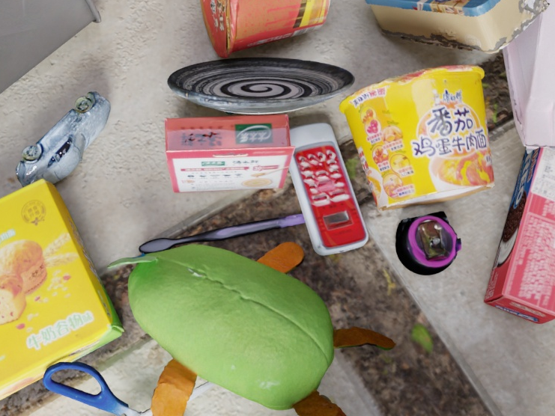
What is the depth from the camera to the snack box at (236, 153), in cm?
64.4
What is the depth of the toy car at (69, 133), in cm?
68.4
